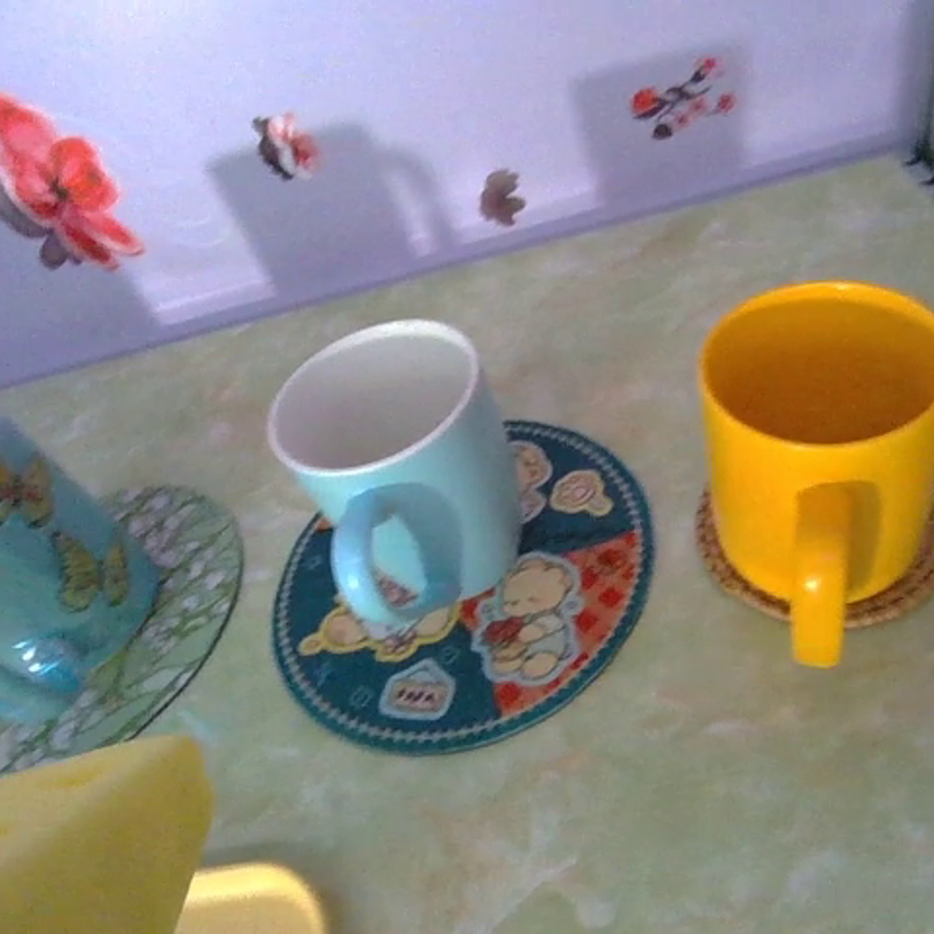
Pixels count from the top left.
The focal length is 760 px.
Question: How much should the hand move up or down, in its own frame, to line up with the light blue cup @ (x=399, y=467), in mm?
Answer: down by 35mm

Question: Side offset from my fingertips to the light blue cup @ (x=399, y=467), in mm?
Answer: left by 59mm

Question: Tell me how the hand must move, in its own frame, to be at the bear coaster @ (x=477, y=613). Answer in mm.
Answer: left by 42mm, then down by 125mm, then forward by 206mm

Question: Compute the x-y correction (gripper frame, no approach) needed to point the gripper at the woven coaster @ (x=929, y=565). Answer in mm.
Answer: right by 140mm, then down by 88mm

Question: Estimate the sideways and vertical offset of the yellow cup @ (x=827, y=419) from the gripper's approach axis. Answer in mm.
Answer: right by 99mm, then down by 35mm

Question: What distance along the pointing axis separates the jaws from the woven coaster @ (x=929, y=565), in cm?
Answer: 18.6cm

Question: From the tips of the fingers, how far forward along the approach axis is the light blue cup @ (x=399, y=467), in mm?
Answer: 164mm

